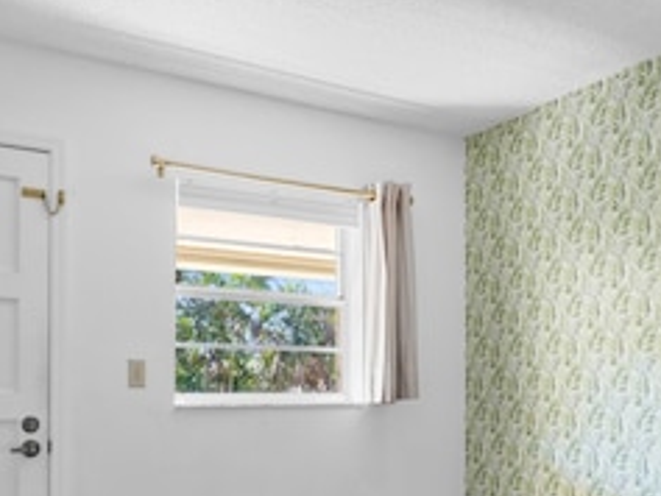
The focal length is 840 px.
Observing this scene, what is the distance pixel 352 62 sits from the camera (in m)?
3.64

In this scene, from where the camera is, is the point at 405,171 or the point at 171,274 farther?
the point at 405,171

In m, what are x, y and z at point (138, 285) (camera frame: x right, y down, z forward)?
(-0.80, 0.18, 3.59)

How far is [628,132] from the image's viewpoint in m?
3.66

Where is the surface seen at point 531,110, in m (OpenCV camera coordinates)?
(1.00, -0.66, 4.21)

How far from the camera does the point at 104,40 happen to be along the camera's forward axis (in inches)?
136

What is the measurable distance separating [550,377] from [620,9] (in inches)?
65.3

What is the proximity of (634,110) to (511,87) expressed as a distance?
57cm

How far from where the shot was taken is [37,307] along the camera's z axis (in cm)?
337

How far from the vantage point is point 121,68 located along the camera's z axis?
370cm

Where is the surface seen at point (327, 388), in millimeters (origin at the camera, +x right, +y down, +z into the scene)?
(-7, 707, 4081)

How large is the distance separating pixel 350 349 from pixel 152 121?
139 centimetres

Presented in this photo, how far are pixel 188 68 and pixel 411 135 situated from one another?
1.26 meters

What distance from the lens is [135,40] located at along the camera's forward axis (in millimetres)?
3439

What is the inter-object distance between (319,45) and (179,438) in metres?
1.73

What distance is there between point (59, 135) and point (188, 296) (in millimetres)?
826

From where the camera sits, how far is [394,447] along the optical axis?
4.12m

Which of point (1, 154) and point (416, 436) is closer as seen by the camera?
point (1, 154)

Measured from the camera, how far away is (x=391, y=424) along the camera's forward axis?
413 cm

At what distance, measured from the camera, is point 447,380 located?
172 inches
